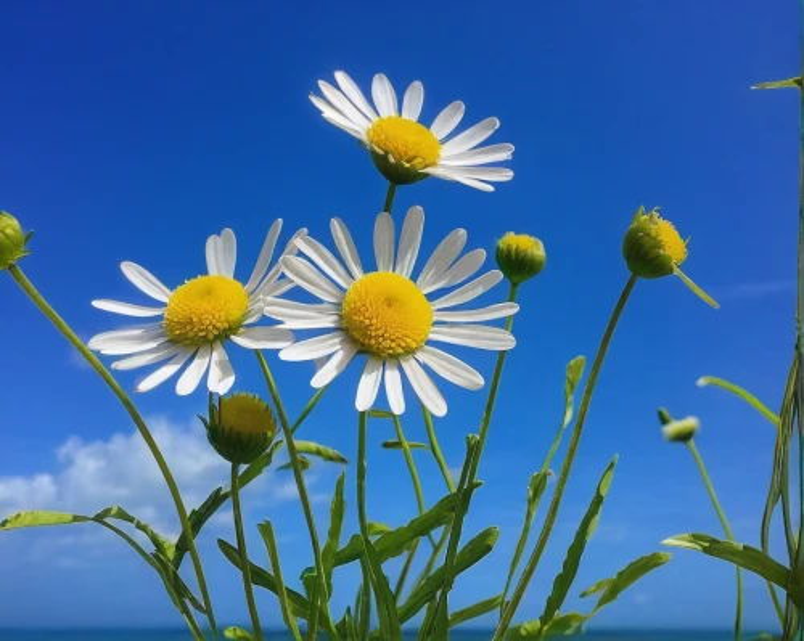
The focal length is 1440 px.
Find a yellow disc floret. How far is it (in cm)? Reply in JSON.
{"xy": [386, 315], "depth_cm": 24.1}
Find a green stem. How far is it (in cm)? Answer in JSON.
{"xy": [137, 423], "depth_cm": 24.4}
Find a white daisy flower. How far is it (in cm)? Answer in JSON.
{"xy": [391, 310], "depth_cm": 24.1}
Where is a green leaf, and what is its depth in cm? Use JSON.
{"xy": [578, 547], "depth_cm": 25.7}
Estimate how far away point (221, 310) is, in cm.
25.1
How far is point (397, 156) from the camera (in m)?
0.255
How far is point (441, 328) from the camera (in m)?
0.248
